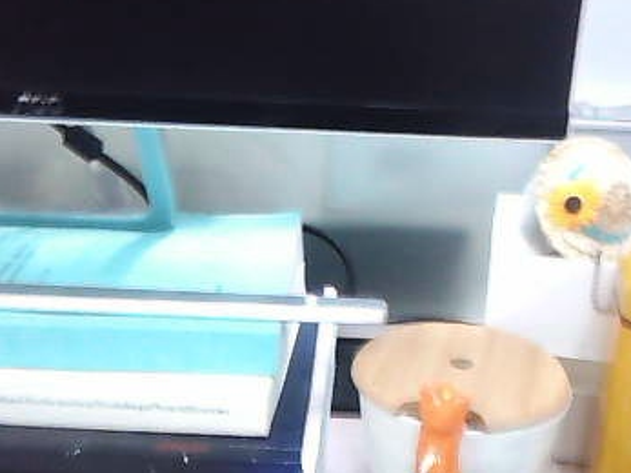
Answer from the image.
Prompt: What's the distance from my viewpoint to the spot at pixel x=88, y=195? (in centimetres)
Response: It's 56.0 centimetres away.

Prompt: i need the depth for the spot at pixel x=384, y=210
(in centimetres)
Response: Depth: 61.7 centimetres.

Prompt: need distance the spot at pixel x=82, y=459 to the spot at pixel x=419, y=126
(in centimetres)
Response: roughly 22.8 centimetres

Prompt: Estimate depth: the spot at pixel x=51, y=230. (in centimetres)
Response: It's about 51.4 centimetres away.

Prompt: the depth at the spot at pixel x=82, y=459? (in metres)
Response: 0.382 metres or so.

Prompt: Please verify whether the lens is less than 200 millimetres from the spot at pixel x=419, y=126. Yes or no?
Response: no

